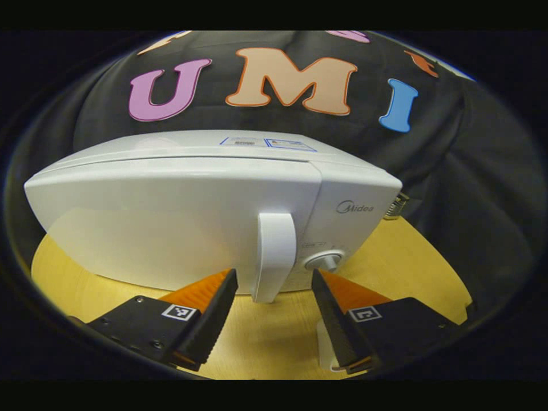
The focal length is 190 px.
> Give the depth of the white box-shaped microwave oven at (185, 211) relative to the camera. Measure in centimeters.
11.0
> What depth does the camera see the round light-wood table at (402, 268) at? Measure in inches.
12.5
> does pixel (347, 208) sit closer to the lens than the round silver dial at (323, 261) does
yes
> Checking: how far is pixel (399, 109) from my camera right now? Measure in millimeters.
424
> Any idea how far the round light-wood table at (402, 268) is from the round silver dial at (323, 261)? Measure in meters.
0.307
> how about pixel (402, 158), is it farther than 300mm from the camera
yes
